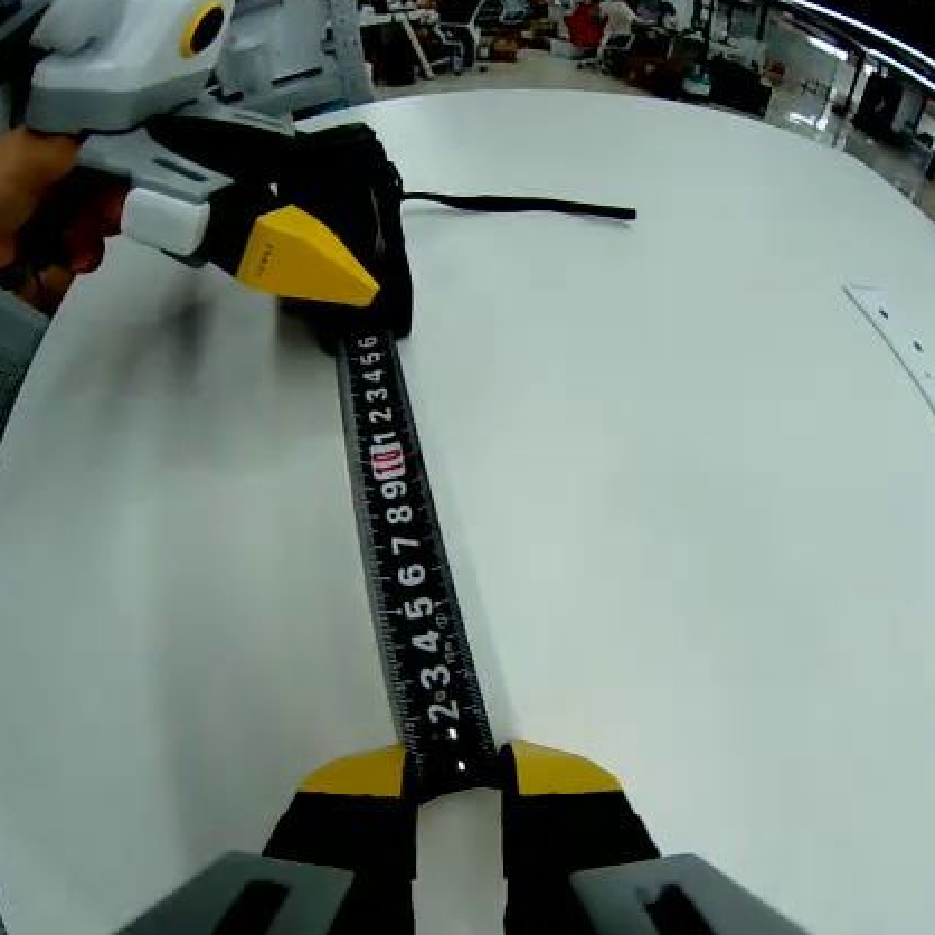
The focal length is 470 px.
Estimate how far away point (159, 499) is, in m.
0.166
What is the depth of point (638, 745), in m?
0.124
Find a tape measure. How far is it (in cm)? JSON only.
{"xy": [430, 674], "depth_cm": 11.3}
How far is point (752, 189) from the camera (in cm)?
28.0
